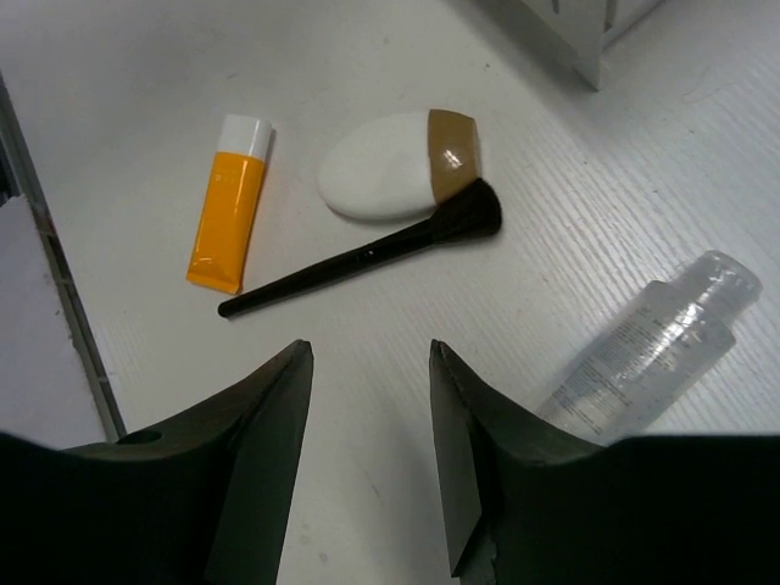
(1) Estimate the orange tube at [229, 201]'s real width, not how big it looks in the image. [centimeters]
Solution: about 4 cm
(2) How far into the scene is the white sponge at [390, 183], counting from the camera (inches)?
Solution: about 10 in
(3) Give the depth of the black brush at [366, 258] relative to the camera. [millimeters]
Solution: about 279 mm
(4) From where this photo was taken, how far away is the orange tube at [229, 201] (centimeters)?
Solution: about 31 cm
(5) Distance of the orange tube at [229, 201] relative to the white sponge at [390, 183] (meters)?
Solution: about 0.12 m
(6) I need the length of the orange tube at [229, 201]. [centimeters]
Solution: about 12 cm
